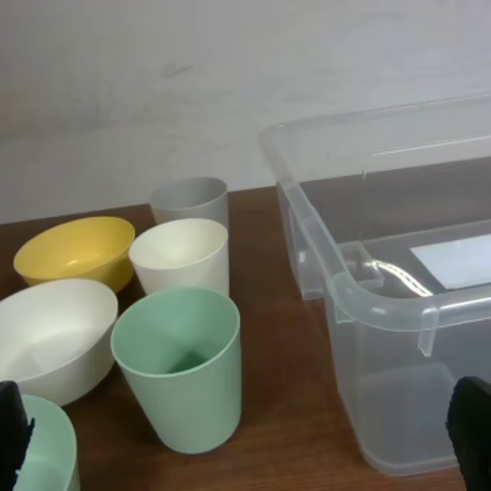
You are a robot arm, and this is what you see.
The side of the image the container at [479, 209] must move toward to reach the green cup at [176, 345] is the left.
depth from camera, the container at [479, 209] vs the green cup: farther
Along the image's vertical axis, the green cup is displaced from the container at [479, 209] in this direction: down.
